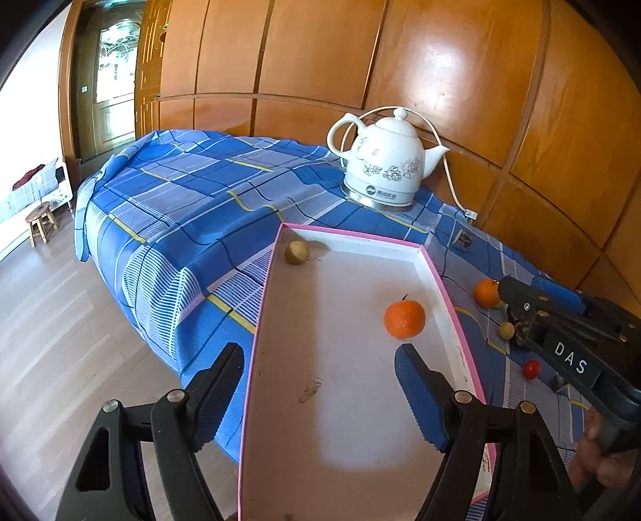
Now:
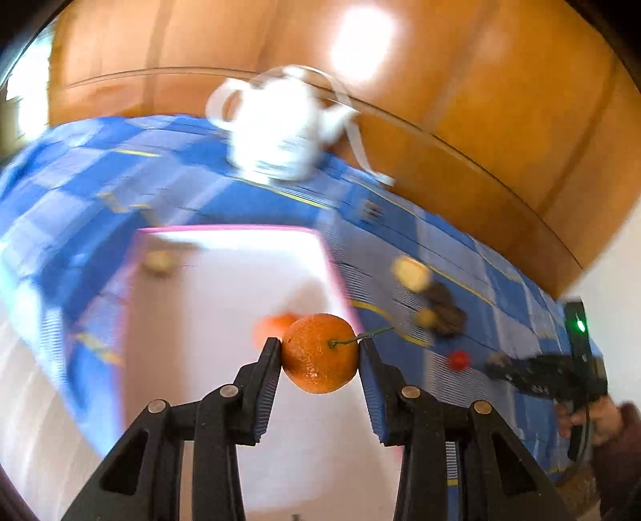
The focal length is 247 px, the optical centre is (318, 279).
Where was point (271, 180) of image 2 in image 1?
[377, 205]
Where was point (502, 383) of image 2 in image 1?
[564, 401]
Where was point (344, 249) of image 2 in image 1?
[442, 267]
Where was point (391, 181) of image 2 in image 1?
[476, 216]
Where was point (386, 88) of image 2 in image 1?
[471, 129]
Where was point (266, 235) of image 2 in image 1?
[385, 245]
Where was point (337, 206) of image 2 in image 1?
[434, 232]
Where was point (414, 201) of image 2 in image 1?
[496, 237]
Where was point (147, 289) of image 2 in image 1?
[281, 271]
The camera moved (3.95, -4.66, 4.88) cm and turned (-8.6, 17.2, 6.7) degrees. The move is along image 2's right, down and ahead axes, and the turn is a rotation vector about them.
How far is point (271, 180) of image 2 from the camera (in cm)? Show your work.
Match in image 1: (377, 205)
Lens distortion: too large to triangulate
Depth ≈ 37.0 cm
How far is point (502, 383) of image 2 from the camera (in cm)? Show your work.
Match in image 1: (564, 401)
Lens distortion: too large to triangulate
Depth ≈ 25.6 cm
